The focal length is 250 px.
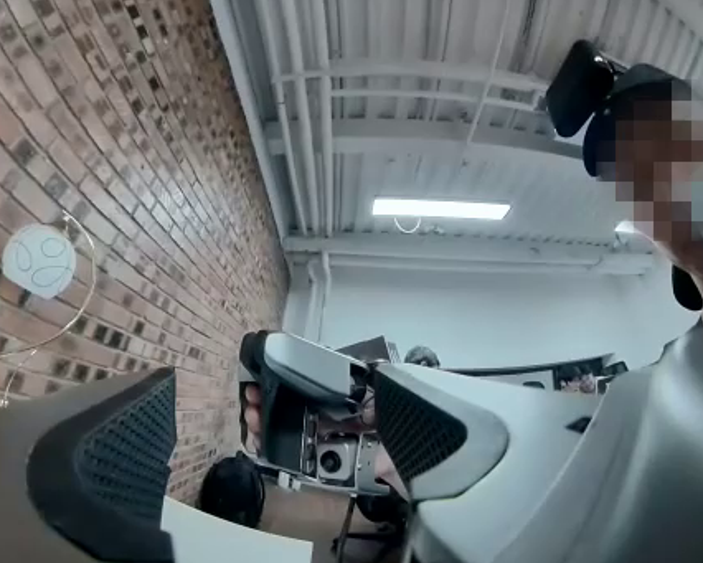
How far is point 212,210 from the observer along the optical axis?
1.00 meters

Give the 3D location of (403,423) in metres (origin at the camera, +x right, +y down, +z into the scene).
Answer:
(0.019, 0.048, 0.085)

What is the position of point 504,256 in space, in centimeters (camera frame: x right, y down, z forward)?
(193.2, -25.5, 310.8)

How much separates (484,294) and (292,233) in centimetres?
261.2

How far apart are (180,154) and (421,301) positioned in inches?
120.18

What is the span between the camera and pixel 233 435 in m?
1.60

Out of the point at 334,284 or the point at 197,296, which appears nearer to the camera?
the point at 197,296

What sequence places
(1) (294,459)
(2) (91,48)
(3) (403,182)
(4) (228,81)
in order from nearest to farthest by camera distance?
1. (1) (294,459)
2. (2) (91,48)
3. (4) (228,81)
4. (3) (403,182)

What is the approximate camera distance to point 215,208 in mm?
1033

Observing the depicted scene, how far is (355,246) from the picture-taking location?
113.52 inches

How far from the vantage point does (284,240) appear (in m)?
2.64

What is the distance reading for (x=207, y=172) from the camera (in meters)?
0.90

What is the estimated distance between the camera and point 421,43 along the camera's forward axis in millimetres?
1298

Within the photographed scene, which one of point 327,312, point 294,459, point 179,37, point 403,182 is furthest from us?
point 327,312

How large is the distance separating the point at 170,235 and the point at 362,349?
32.70 inches

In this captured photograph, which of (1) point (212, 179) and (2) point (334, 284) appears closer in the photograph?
(1) point (212, 179)

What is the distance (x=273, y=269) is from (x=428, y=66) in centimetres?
209.9

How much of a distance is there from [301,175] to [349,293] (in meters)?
1.65

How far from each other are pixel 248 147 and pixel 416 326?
2690 mm

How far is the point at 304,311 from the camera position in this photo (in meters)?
3.15

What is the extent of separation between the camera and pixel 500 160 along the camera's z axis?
203.7 cm

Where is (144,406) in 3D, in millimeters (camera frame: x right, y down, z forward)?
(-58, 41, 55)

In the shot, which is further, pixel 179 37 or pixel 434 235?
pixel 434 235
